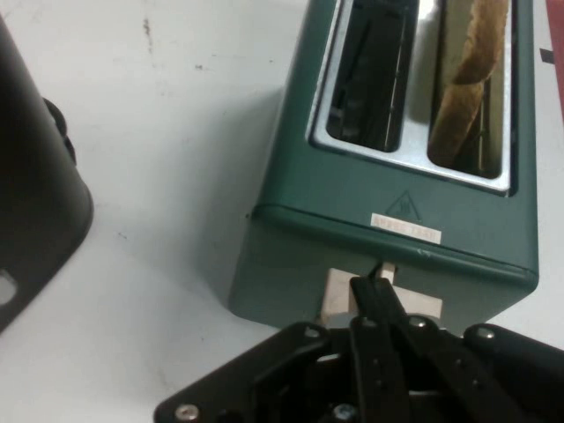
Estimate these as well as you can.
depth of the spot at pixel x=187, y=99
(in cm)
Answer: 45.1 cm
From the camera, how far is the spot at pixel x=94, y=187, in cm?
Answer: 39.9 cm
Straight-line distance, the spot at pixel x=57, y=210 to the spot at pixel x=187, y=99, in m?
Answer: 0.169 m
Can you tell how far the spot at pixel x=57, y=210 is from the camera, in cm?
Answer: 32.0 cm
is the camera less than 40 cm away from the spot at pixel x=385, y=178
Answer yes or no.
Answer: yes
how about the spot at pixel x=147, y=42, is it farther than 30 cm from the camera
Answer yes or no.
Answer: yes
